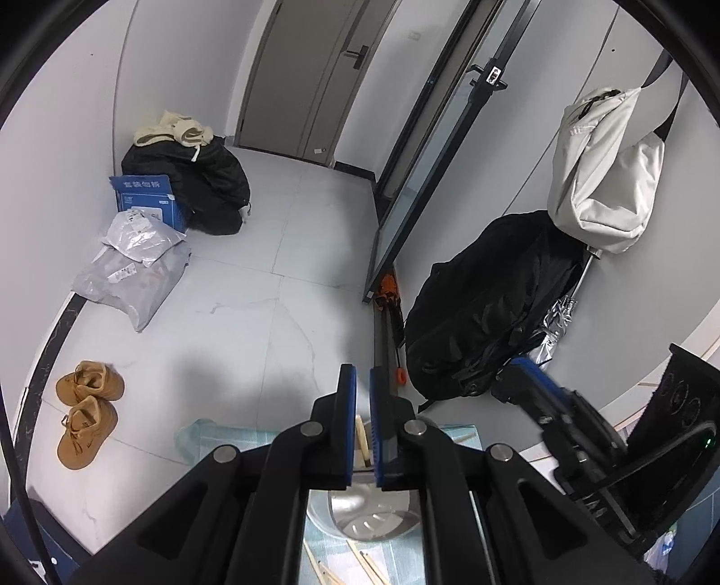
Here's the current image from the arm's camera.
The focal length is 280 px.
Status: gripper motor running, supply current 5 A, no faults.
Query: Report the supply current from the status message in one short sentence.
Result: The supply current is 5 A.
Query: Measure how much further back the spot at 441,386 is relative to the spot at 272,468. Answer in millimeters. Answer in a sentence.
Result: Relative to the spot at 272,468, the spot at 441,386 is further back by 473 mm.
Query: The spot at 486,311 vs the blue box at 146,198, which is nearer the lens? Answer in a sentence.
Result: Looking at the spot at 486,311 and the blue box at 146,198, the camera sits closer to the spot at 486,311.
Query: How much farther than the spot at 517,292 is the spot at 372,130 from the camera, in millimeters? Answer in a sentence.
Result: Relative to the camera, the spot at 372,130 is deeper than the spot at 517,292 by 1528 mm.
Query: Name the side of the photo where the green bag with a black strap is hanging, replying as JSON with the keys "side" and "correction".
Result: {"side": "right", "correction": "The hanging bag with a black strap is off-white, not green."}
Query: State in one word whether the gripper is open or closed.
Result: Closed
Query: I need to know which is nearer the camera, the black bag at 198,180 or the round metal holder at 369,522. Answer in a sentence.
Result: From the camera's viewpoint, the closer of the black bag at 198,180 and the round metal holder at 369,522 is the round metal holder.
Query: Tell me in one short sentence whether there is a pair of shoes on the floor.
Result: Yes, there is a pair of shoes on the floor.
